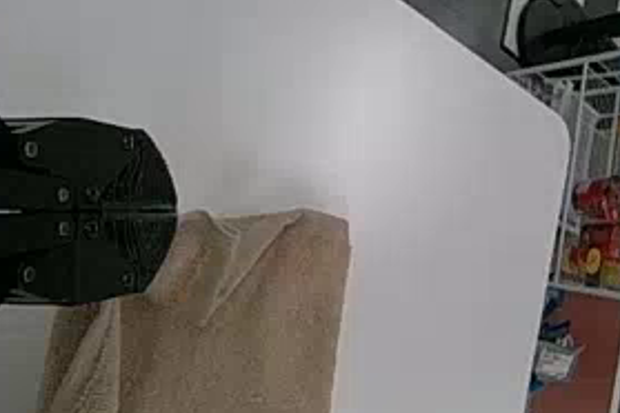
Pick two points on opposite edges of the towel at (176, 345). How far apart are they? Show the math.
Physical span: about 18.9 cm
Edges: (50, 345), (336, 345)
Span in pixels = 336 - 50 = 286 px
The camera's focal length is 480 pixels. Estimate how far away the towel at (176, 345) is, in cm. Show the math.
Depth = focal length * physical span / span in pixels = 480 * 18.9 / 286 = 31.7 cm
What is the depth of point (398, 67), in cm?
39.4
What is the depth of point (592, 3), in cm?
227.1
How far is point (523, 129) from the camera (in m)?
0.50
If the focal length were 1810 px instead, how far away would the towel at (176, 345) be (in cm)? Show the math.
Depth = focal length * physical span / span in pixels = 1810 * 18.9 / 286 = 119.6 cm
